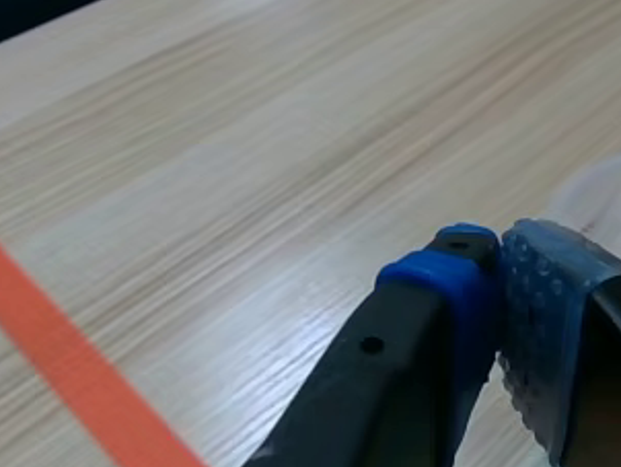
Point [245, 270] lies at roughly 32 cm from the camera.
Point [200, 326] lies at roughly 31 cm from the camera.
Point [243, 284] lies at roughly 32 cm from the camera.
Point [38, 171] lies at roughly 38 cm from the camera.
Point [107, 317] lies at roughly 31 cm from the camera.
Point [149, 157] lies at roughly 38 cm from the camera.
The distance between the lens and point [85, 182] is 37 cm.
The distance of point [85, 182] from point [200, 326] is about 10 cm.
